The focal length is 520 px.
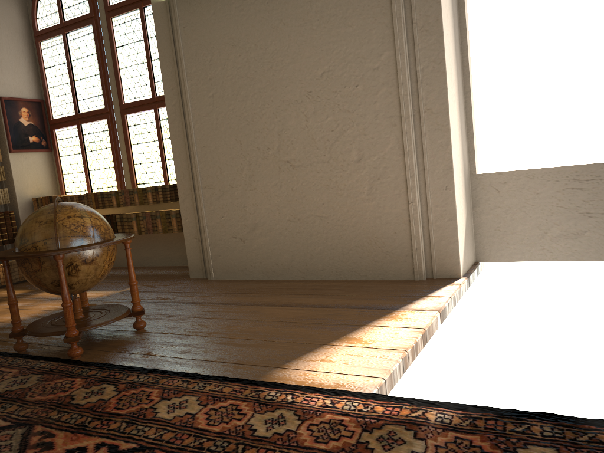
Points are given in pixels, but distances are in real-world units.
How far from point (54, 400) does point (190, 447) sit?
143cm

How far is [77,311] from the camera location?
514 cm

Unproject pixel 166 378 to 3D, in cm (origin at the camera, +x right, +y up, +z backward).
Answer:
(-101, -105, -388)

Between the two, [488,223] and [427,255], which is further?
[488,223]

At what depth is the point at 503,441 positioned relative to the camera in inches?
100

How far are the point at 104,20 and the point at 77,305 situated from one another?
6.06 metres

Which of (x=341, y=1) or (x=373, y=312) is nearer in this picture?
(x=373, y=312)

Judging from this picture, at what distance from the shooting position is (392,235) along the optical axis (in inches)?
245

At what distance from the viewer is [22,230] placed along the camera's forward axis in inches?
188

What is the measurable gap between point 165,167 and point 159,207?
76 cm

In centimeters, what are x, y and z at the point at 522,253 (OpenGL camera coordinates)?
(275, -21, -653)

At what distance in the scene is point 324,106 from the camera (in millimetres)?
6369

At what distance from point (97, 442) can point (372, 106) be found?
15.0 feet

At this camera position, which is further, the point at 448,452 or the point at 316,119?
the point at 316,119

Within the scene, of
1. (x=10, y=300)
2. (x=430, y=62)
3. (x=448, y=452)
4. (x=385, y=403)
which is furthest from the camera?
(x=430, y=62)

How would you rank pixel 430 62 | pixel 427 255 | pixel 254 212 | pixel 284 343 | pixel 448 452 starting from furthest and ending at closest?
pixel 254 212 > pixel 427 255 > pixel 430 62 > pixel 284 343 > pixel 448 452

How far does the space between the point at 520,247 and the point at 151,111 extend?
623cm

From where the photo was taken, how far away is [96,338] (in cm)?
522

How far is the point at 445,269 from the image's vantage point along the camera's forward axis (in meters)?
6.10

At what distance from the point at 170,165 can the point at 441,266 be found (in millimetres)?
5038

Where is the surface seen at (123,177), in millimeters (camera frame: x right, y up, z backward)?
(-3235, 1083, -9483)

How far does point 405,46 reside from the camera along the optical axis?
584 cm

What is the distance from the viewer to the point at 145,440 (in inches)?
117
